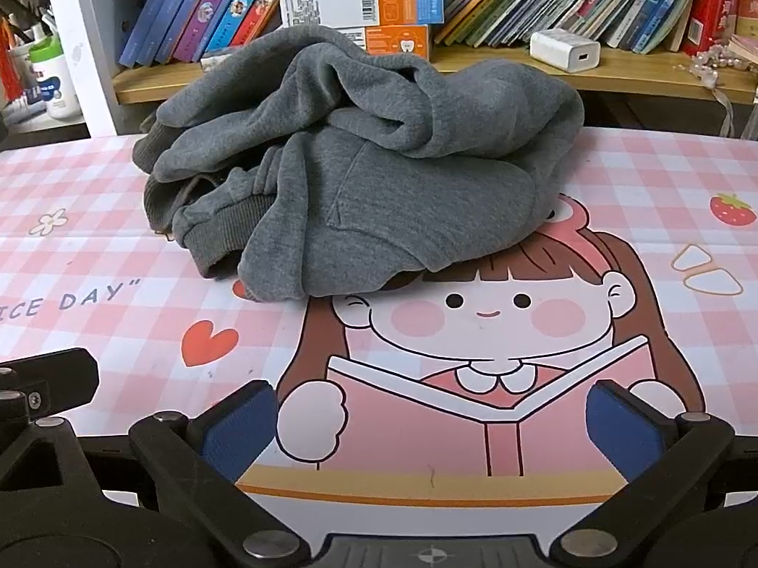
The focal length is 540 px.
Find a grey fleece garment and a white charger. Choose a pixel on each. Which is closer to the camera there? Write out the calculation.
Grey fleece garment: at (320, 160), depth ≈ 28.1 cm
White charger: at (561, 49), depth ≈ 43.4 cm
Depths: 28.1 < 43.4
Answer: grey fleece garment
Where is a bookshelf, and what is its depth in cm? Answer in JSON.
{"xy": [657, 76], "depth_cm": 44.5}
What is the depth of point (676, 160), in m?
0.400
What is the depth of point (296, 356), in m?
0.263
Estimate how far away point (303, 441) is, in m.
0.226
